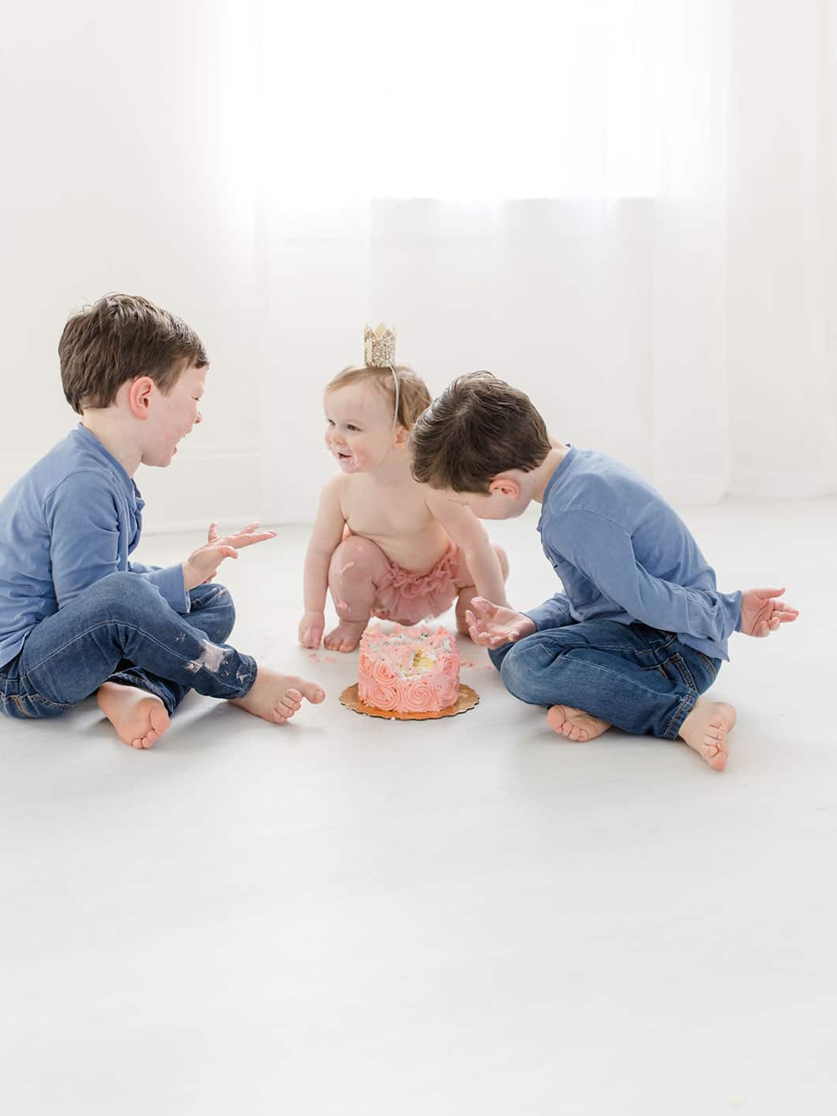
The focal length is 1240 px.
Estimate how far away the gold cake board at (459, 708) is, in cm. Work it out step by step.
Opposite edges: (339, 702), (479, 702)
Actual size ≈ 17.8 cm
Size in the image = 479 - 339 = 140 px
Depth = focal length × actual size / size in the image = 1240 × 17.8 / 140 = 157.7 cm
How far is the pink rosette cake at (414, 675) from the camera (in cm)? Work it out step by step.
Opposite edges: (357, 669), (460, 669)
Actual size ≈ 12.9 cm
Size in the image = 460 - 357 = 103 px
Depth = focal length × actual size / size in the image = 1240 × 12.9 / 103 = 155.3 cm
